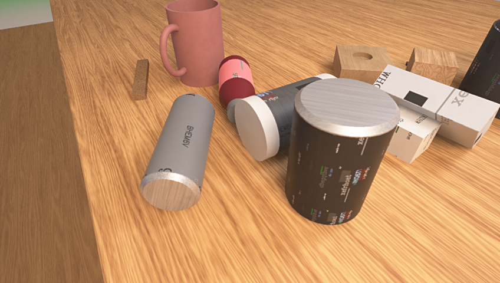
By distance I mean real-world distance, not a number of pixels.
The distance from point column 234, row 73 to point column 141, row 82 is 166 mm.
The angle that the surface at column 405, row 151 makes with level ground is 90°.
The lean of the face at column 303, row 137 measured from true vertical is 0°.
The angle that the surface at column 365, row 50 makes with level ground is 2°.
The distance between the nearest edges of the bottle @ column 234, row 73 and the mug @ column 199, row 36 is 7 mm.
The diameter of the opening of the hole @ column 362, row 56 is 31 mm.
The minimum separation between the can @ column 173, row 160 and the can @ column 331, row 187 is 78 mm.
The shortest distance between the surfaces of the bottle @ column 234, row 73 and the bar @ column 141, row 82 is 114 mm.
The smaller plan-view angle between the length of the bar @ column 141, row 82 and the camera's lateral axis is 76°.
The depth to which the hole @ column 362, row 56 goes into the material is 7 mm.
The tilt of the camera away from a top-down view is 49°.
